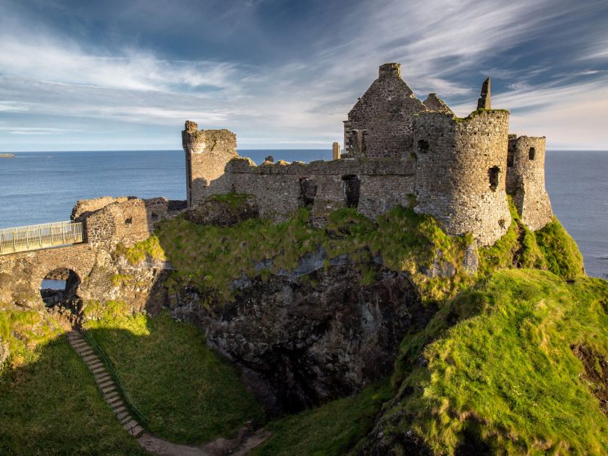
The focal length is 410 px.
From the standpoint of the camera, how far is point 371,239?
25.2 m

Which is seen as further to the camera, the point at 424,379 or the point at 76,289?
the point at 76,289

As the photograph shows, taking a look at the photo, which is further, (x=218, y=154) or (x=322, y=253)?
(x=218, y=154)

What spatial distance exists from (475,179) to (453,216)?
2262 millimetres

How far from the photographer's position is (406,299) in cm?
2246

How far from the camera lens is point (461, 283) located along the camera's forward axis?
21815 mm

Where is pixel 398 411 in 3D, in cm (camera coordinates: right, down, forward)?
(301, 585, 1306)

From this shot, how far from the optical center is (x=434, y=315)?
21085 mm

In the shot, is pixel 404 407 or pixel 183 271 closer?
pixel 404 407

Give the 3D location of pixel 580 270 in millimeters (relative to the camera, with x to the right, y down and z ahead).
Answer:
(17221, 2632, 25982)

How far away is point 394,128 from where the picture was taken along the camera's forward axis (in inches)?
1126

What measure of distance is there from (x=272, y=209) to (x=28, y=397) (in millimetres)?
19253

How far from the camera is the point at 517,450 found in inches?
447

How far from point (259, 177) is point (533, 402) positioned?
78.8 feet

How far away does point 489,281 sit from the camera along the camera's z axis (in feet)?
61.2

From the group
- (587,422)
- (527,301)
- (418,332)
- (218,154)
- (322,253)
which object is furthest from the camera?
(218,154)

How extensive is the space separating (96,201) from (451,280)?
1010 inches

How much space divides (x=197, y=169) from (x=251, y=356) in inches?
597

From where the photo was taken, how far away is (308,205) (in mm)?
30405

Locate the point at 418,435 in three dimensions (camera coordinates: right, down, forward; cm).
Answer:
(332, 603, 1195)

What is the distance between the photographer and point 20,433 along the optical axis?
19.9 m

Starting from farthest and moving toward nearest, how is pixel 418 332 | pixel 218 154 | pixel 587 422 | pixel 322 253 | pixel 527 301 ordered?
pixel 218 154
pixel 322 253
pixel 418 332
pixel 527 301
pixel 587 422

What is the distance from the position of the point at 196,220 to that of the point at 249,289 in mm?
7915
